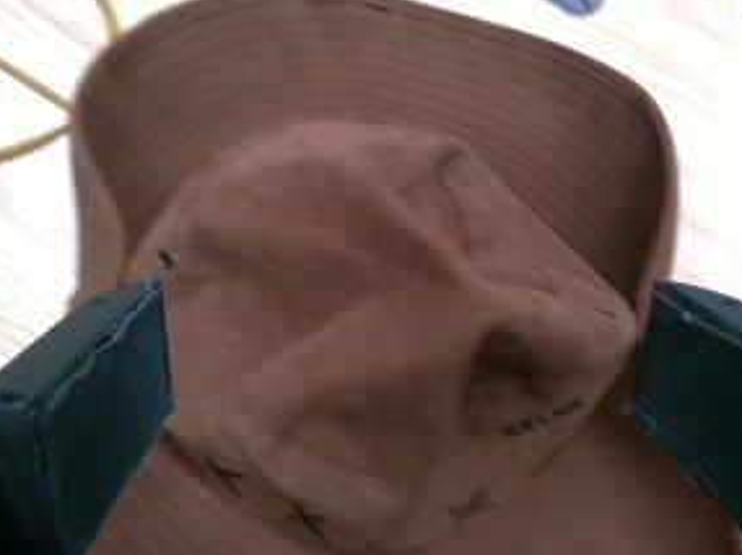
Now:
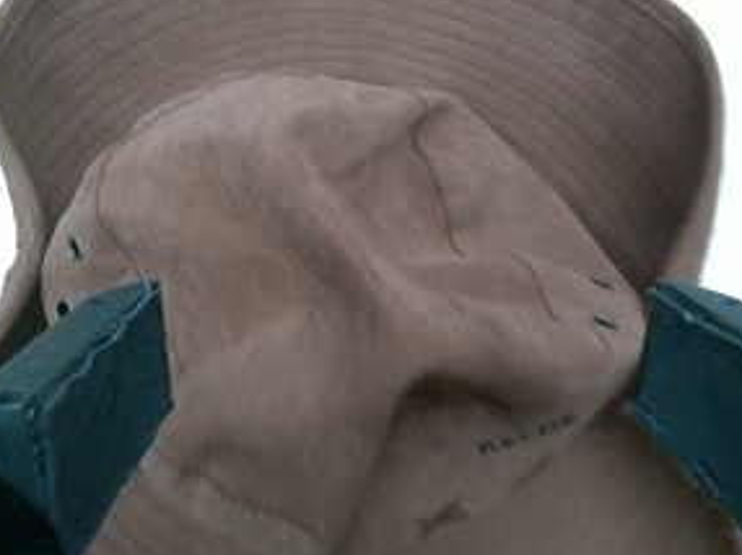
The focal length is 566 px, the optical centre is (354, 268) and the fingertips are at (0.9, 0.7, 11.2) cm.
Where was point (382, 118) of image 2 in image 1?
[421, 153]
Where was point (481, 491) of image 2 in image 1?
[506, 476]
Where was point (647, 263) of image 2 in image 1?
[622, 281]
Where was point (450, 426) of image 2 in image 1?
[487, 405]
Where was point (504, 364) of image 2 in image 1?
[547, 325]
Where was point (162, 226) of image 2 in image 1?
[254, 234]
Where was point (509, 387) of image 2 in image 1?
[550, 348]
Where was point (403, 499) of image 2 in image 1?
[443, 483]
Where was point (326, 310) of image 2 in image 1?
[404, 290]
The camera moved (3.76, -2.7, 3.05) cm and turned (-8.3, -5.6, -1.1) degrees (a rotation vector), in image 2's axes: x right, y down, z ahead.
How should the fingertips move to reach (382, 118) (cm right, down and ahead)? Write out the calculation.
Match in image 1: (421, 153)
Lens distortion: small
Corrected for the turn = (421, 153) rotated by (8.3, 5.6, 1.1) degrees = (485, 63)
Parallax in x = 485 - 382 = 103 px
Pixels from centre = 485 - 354 = 131 px
Depth = (focal length · move right - pixels from centre · move ahead) / parallax = (566 · 3.76 - 131 · 3.05) / 103 = (2128.16 - 399.55) / 103 = 1728.61 / 103 = 16.8 cm
Right of the camera = (x - centre x) · depth / focal length = (382 - 354) · 16.8 / 566 = 0.8 cm
Down from the camera = (y - centre y) · depth / focal length = (118 - 268) · 16.8 / 566 = -4.5 cm
Offset = (right, down, depth) - fingertips = (0.8, -4.5, 16.8) - (0.9, 0.7, 11.2) = (-0.1, -5.2, 5.6) cm
Between the fingers? no
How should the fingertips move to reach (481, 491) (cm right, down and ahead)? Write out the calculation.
Match in image 1: (506, 476)
Lens distortion: small
Corrected for the turn = (506, 476) rotated by (8.3, 5.6, 1.1) degrees = (556, 395)
Parallax in y = 395 - 491 = -96 px
Pixels from centre = 395 - 268 = 127 px
Depth = (focal length · move down - pixels from centre · move ahead) / parallax = (566 · (-2.7) - 127 · 3.05) / (-96) = (-1528.2 - 387.35) / (-96) = -1915.55 / (-96) = 20.0 cm
Right of the camera = (x - centre x) · depth / focal length = (481 - 354) · 20.0 / 566 = 4.5 cm
Down from the camera = (y - centre y) · depth / focal length = (491 - 268) · 20.0 / 566 = 7.9 cm
Offset = (right, down, depth) - fingertips = (4.5, 7.9, 20.0) - (0.9, 0.7, 11.2) = (3.6, 7.2, 8.8) cm
Between the fingers? no
